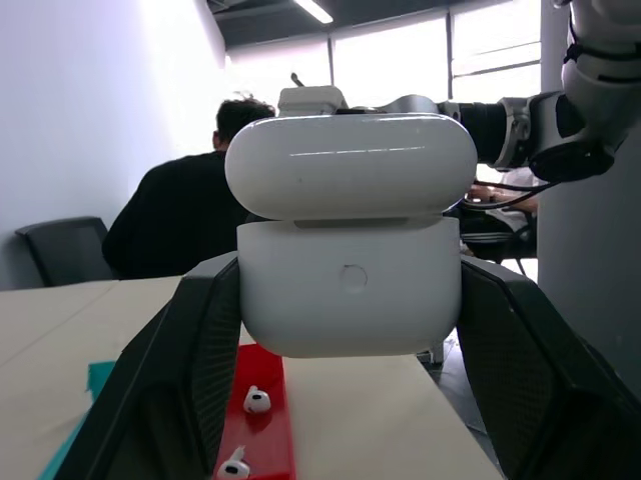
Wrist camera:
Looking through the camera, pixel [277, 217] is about 85mm away.
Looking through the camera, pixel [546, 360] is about 60mm away.
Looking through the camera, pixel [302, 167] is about 78mm away.
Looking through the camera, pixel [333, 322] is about 85mm away.
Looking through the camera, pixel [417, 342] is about 87mm away.
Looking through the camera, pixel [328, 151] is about 78mm away.
